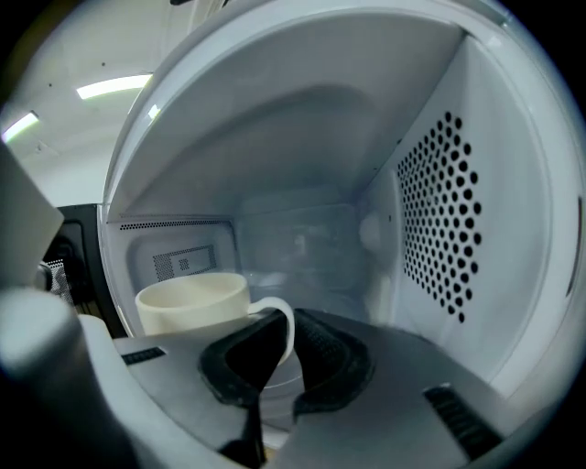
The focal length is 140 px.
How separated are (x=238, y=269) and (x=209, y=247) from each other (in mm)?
93

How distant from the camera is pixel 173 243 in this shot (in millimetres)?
198

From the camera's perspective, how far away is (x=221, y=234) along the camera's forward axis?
30.7cm

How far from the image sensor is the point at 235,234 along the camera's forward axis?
33.1 centimetres

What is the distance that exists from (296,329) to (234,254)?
0.927ft

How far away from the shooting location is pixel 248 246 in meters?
0.33

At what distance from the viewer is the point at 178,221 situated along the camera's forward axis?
0.20 meters

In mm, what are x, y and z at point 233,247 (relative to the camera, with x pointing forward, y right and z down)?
(329, -151, 25)

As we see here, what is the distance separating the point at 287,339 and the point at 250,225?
269 millimetres

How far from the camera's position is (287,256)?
1.003 ft

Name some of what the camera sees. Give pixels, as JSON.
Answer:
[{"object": "cream cup", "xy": [193, 305]}]

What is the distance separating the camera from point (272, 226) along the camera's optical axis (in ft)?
1.01

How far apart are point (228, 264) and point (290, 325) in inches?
10.80

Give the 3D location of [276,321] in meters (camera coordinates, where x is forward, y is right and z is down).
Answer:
(0.088, -0.012, 0.059)

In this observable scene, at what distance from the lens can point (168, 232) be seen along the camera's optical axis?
0.609ft
